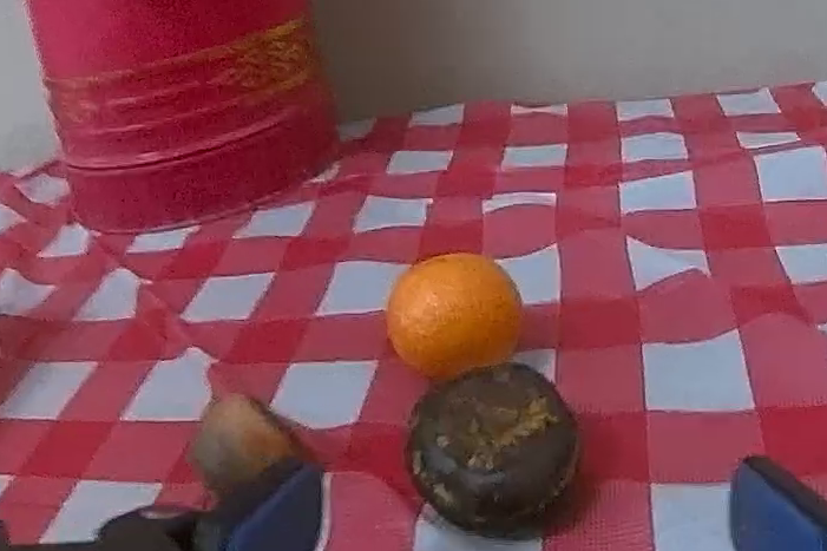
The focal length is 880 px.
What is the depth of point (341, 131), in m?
0.475
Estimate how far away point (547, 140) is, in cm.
42.9
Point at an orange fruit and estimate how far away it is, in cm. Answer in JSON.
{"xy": [455, 310], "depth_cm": 24.2}
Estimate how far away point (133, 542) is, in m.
0.085
